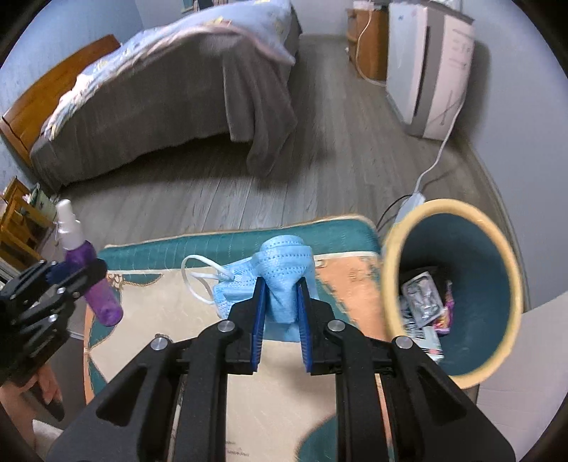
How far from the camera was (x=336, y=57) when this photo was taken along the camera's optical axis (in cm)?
136.8

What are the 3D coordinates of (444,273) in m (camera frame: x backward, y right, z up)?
(-0.344, 0.327, -0.081)

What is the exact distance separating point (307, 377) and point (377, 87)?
1.373m

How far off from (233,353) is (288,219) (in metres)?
0.541

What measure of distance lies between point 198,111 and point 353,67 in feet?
4.301

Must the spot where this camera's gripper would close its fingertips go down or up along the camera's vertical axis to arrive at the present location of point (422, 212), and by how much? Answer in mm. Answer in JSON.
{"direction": "up", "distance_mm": 64}

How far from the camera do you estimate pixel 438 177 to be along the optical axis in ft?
1.975

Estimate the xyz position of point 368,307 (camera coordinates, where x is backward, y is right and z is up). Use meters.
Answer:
(-0.232, 0.102, -0.088)

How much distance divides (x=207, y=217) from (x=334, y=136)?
548 mm

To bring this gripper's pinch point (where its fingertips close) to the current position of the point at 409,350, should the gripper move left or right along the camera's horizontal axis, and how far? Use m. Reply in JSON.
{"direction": "right", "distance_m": 0.042}

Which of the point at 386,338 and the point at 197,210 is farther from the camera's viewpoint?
the point at 197,210

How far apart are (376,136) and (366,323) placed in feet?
2.480

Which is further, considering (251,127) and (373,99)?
(373,99)

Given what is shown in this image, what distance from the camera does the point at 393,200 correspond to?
0.581 m

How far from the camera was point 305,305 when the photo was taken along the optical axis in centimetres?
8.9

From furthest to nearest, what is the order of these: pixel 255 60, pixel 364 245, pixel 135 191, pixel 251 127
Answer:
pixel 135 191, pixel 251 127, pixel 255 60, pixel 364 245

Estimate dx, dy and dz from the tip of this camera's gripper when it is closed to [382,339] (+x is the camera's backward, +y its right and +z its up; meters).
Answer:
(-0.081, 0.115, -0.085)

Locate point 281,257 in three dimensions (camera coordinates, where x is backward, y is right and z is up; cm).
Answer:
(-11.9, 0.0, -1.3)

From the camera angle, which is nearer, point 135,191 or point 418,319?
point 418,319

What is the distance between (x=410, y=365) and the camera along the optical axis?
50 millimetres

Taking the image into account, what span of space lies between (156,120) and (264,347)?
29.40 inches

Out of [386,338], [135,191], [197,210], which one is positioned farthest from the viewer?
[135,191]

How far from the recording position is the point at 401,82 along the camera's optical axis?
2.107ft

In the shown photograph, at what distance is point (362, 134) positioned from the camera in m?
0.751

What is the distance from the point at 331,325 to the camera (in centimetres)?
7.4

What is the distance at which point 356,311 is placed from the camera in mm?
233

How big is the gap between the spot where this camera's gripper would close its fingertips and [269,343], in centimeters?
14.4
